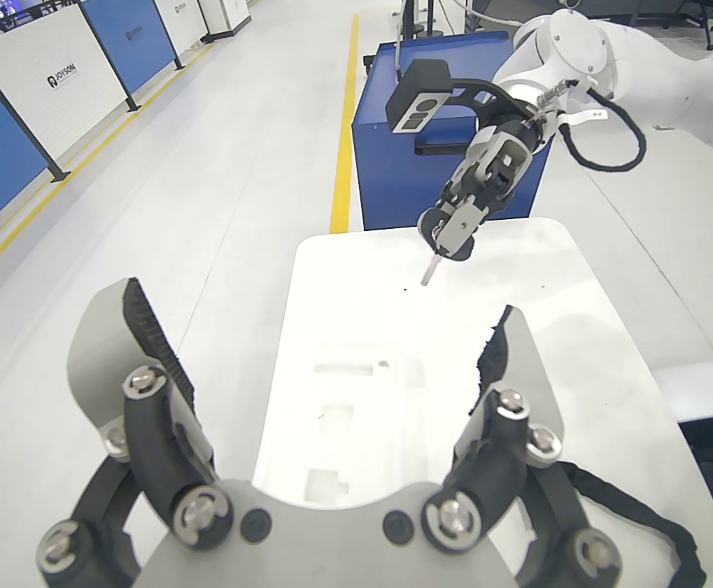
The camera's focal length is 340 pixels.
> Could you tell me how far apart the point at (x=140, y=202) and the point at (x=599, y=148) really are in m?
About 2.93 meters.
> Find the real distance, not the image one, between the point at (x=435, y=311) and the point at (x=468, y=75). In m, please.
About 0.64 meters.
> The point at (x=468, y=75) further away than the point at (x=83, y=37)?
No.
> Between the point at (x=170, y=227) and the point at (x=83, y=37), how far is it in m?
About 2.65 meters.
